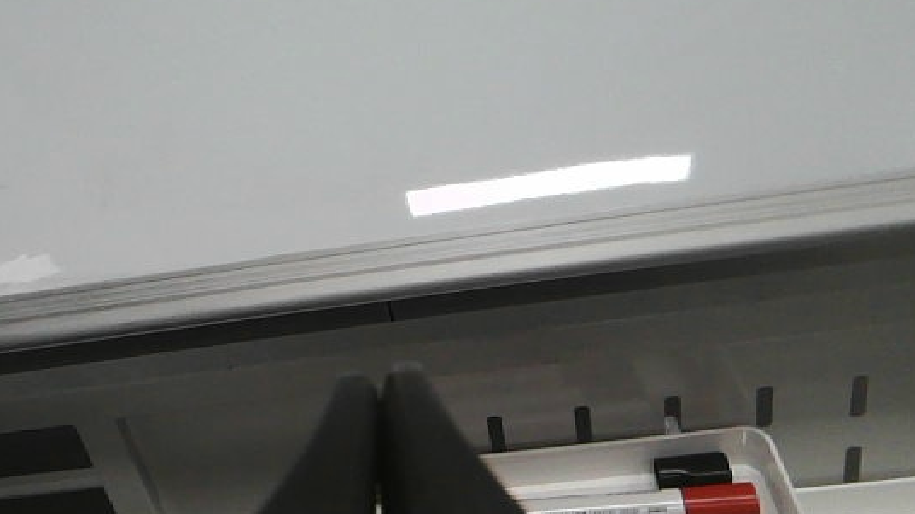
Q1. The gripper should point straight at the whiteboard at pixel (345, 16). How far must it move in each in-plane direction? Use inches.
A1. left: 0.5 in, then up: 1.1 in

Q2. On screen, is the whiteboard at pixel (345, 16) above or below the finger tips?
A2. above

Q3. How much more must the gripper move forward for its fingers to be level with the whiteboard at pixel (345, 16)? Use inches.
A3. 8.5 in

